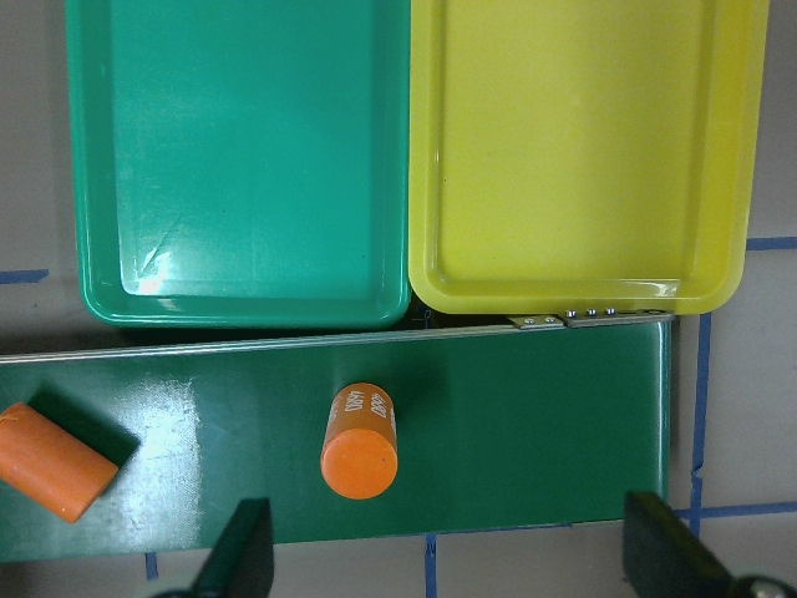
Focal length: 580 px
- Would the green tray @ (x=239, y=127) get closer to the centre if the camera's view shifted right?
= no
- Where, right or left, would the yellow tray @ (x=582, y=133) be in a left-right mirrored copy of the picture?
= left
